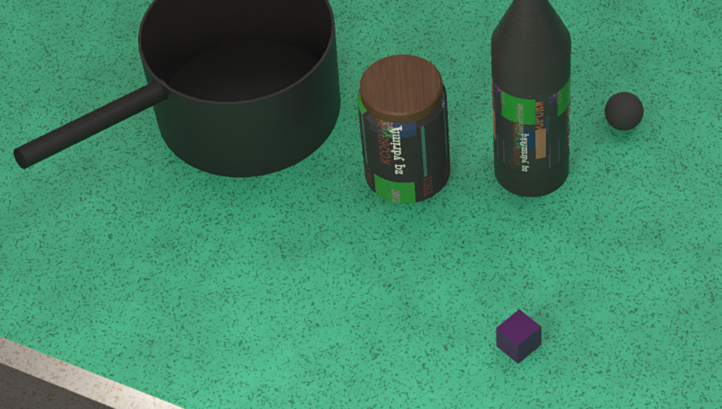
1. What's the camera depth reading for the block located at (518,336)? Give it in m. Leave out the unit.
1.9
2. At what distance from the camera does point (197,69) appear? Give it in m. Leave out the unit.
2.2
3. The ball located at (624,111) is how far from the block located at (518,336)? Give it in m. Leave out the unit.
0.3
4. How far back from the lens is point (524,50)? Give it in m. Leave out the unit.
1.9
